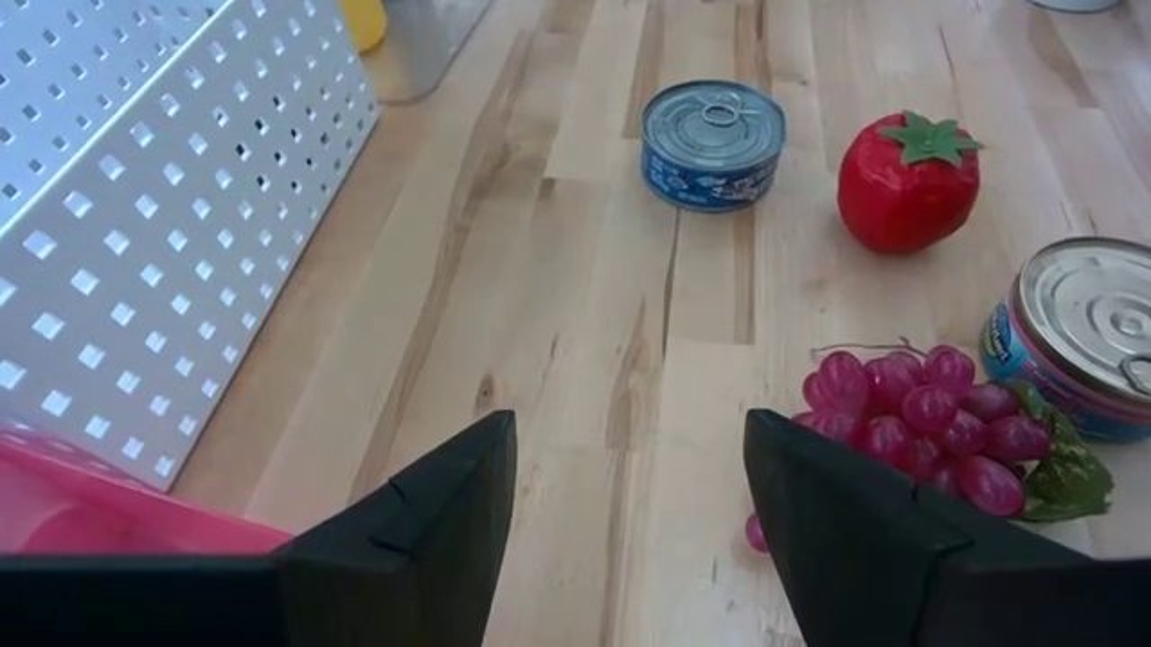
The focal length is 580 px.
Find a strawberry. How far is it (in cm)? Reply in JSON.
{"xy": [909, 180], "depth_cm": 27.5}
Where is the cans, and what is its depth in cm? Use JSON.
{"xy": [714, 141], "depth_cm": 32.6}
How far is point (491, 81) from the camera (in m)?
0.433
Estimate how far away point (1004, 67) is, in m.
0.410
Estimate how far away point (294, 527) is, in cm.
25.0
